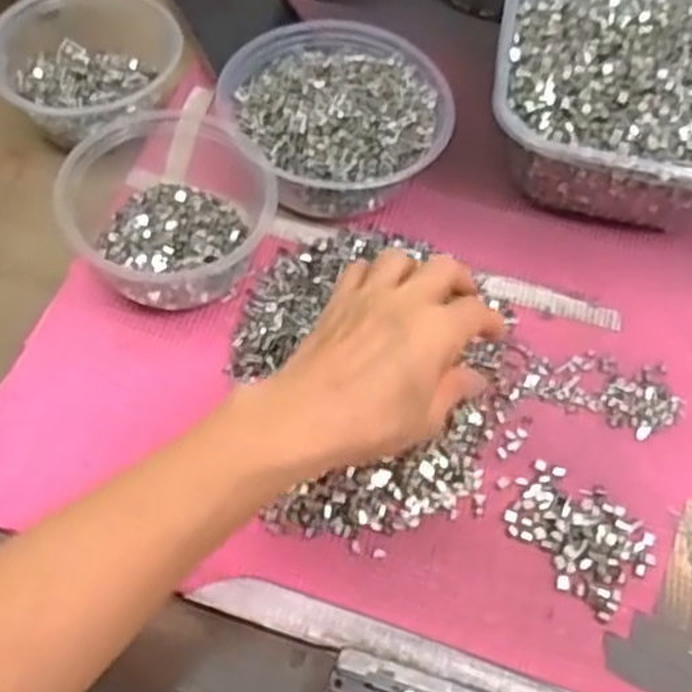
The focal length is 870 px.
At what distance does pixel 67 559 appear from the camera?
313 millimetres

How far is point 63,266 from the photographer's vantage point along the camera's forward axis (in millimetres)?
518

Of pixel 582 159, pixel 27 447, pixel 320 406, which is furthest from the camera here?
pixel 582 159

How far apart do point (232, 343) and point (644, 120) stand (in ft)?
0.874

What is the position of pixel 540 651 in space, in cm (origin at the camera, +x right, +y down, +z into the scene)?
(9.3, 14.6, 41.5)

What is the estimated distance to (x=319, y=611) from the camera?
0.418 meters

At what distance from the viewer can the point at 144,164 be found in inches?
21.62

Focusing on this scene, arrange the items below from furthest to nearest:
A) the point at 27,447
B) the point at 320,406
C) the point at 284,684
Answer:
1. the point at 27,447
2. the point at 284,684
3. the point at 320,406

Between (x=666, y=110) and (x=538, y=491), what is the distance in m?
0.232

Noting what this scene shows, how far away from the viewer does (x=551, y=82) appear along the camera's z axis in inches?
19.77

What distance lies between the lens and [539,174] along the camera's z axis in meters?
0.525

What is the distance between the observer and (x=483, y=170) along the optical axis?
566 mm

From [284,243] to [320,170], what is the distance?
2.19 inches

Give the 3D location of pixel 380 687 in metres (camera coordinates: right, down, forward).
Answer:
(0.015, 0.152, 0.384)

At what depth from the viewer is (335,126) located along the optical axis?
0.501m

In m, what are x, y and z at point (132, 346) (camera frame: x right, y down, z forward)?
(-0.117, 0.000, 0.479)

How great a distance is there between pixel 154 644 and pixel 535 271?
0.999 ft

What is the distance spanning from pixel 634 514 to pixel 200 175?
0.324m

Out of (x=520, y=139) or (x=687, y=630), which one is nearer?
(x=687, y=630)

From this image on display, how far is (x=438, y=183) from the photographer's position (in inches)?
21.91

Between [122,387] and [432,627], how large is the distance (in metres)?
0.205

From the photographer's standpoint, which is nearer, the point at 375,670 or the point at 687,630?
the point at 375,670
